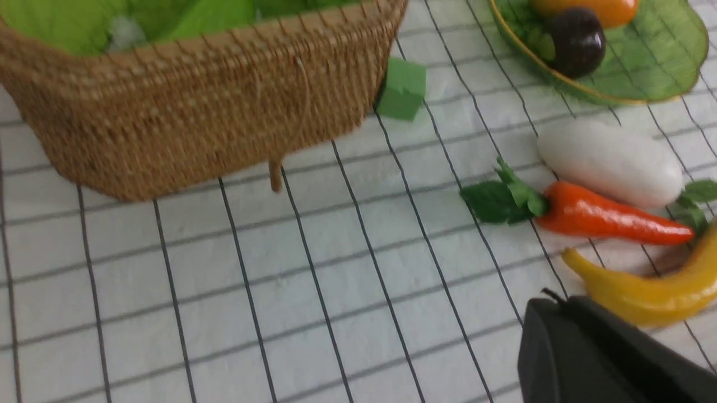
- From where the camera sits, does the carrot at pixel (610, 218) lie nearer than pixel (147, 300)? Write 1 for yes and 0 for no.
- 0
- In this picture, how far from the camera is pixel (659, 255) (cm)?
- Approx. 43.9 cm
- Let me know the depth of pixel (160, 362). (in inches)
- Approx. 12.8 in
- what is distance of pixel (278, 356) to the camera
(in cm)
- Approx. 34.1 cm
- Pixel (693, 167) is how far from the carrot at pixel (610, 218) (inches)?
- Approx. 6.4 in
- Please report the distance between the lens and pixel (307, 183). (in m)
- Approx. 0.402 m
